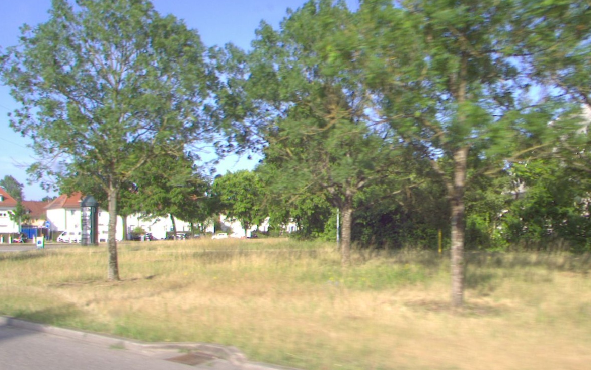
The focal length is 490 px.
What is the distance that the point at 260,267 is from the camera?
17.6 m

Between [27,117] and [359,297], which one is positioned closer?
[359,297]

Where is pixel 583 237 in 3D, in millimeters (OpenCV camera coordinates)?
(15623, 2645, 24927)

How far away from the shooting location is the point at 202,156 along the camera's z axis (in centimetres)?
1879

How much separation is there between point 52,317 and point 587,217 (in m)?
25.7

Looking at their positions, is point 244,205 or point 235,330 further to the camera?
point 244,205

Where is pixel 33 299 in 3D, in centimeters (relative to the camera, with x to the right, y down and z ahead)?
(-574, 247, 1164)

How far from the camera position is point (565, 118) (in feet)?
23.7

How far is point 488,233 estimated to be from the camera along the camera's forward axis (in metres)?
29.1

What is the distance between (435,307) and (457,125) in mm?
4172

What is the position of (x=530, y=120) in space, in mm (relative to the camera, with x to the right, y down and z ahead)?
(3849, -1025, 7820)

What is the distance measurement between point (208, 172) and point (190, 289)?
614cm

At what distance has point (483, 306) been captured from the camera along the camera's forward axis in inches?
411

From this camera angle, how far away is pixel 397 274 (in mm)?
14464

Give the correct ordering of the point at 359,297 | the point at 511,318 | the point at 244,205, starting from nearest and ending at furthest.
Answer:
the point at 511,318, the point at 359,297, the point at 244,205

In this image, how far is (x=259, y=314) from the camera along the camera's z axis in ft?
29.9

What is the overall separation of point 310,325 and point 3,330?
204 inches

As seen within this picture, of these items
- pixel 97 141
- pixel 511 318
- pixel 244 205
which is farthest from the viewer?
pixel 244 205

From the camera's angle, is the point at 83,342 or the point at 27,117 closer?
the point at 83,342

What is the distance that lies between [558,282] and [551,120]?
5265 mm

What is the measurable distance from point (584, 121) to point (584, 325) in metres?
3.37

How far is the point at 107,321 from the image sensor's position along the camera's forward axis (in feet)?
29.3

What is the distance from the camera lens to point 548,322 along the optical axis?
7585mm
